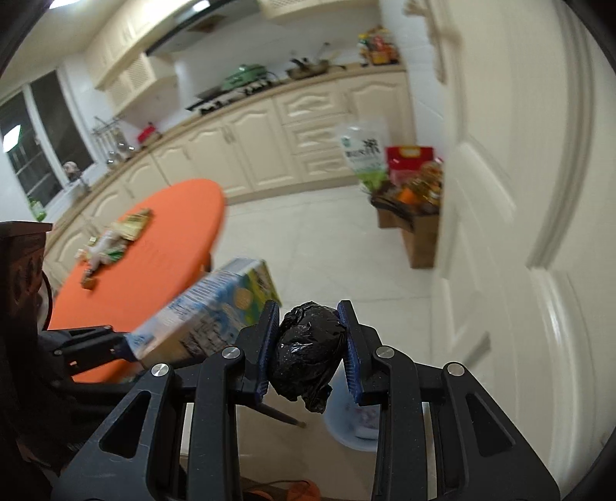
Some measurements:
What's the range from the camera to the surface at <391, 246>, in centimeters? 113.4cm
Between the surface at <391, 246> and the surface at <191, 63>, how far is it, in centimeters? 225.6cm
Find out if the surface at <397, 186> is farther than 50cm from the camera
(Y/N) Y
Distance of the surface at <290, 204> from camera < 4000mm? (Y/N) Y
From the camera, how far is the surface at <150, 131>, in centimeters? 186.9cm
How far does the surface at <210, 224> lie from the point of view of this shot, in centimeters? 31.2cm
